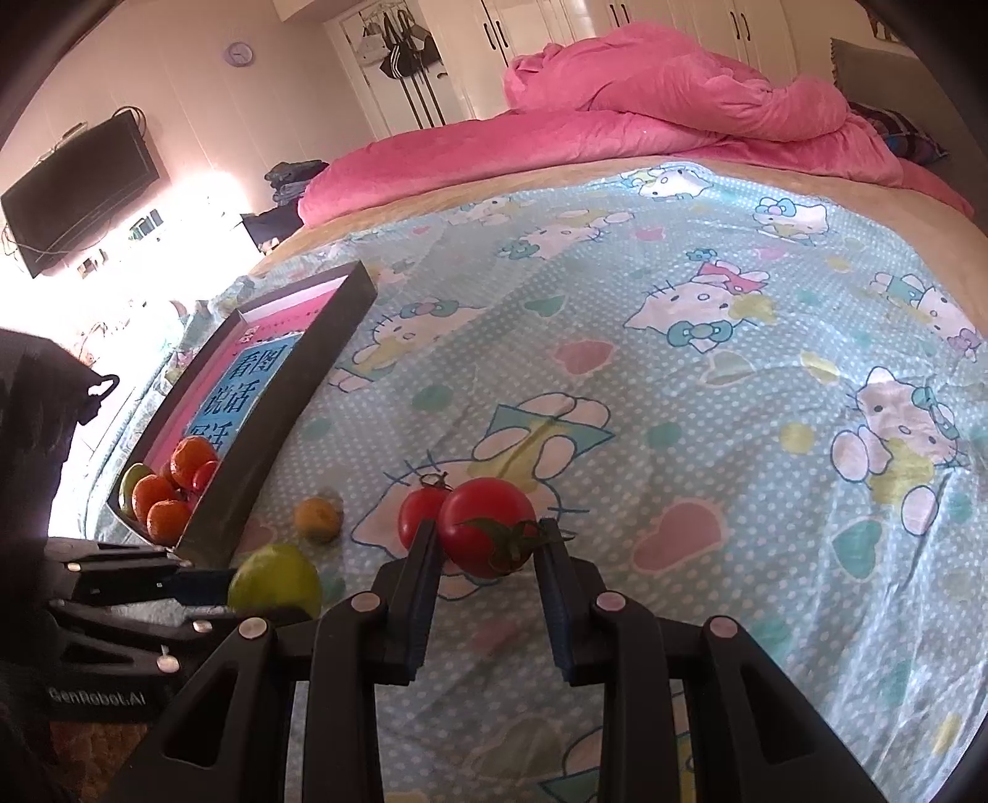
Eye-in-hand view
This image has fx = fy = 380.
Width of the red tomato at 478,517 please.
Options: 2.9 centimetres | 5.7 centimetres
2.9 centimetres
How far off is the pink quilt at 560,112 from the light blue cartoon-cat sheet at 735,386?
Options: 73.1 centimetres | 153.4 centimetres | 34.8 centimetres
73.1 centimetres
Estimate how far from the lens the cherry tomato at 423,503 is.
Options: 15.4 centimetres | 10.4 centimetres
15.4 centimetres
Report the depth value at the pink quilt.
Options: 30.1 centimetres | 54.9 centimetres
54.9 centimetres
